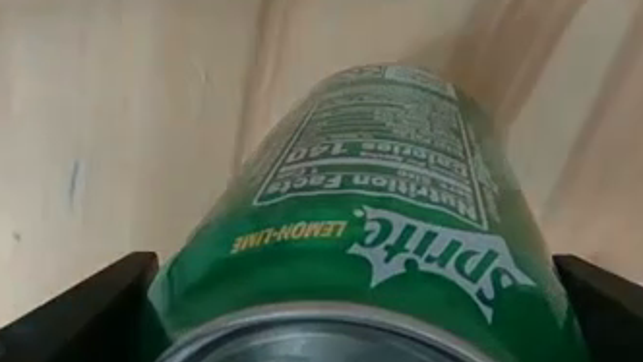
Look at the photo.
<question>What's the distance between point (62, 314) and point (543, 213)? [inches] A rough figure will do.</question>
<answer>6 inches</answer>
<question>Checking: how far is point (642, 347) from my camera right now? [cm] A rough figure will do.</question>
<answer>8 centimetres</answer>
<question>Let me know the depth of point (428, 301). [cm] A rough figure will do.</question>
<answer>7 centimetres</answer>
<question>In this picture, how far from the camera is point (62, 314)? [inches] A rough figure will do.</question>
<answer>3 inches</answer>
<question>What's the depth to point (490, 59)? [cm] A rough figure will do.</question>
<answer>18 centimetres</answer>
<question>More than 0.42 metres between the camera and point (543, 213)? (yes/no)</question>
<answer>no</answer>
